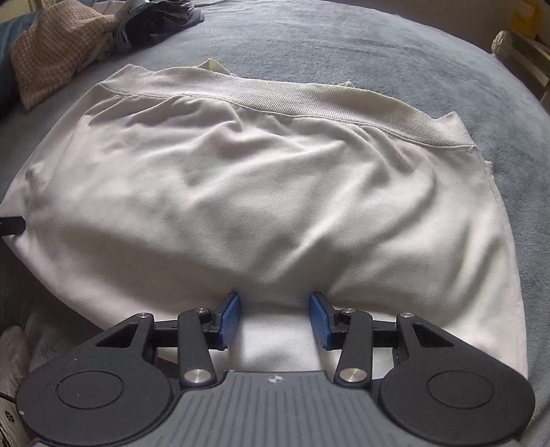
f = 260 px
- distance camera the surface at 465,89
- Roughly 328 mm from the viewpoint.
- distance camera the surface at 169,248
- Roughly 150 mm from the viewpoint.
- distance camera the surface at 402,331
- Roughly 74 mm from the viewpoint.
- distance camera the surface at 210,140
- Roughly 201 mm from the viewpoint.
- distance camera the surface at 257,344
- Roughly 133 mm from the viewpoint.
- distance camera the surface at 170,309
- Roughly 143 mm from the viewpoint.
